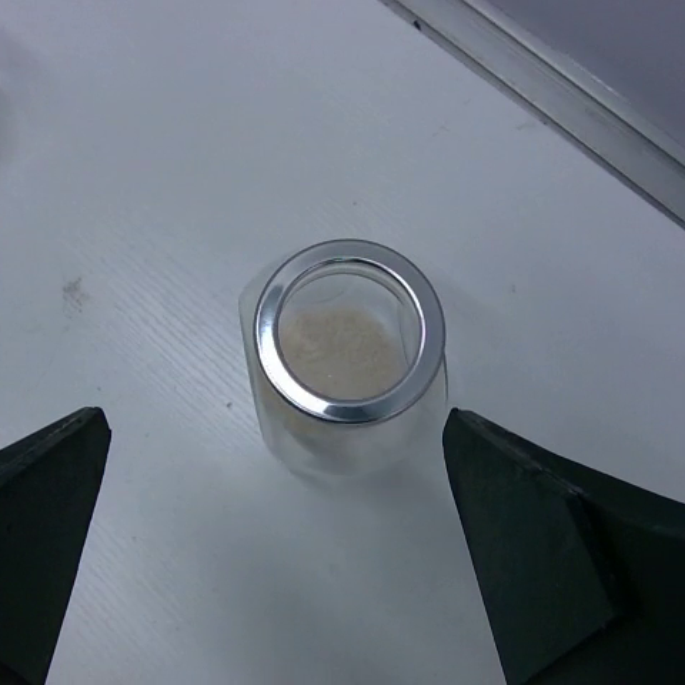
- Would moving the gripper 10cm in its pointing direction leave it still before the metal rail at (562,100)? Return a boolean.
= True
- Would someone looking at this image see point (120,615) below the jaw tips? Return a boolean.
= True
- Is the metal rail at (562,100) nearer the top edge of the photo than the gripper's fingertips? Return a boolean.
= True
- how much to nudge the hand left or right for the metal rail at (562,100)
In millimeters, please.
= 175 to the right
